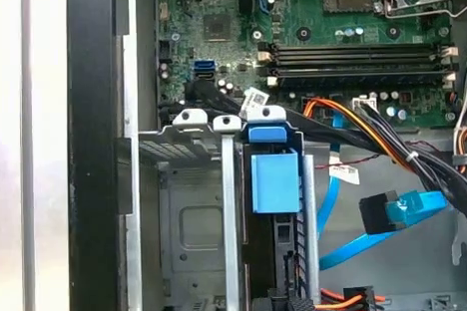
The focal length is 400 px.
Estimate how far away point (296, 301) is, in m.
0.155
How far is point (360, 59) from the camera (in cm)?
31.7
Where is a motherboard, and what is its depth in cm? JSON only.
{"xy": [269, 6], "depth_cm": 32.1}
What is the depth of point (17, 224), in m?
0.328
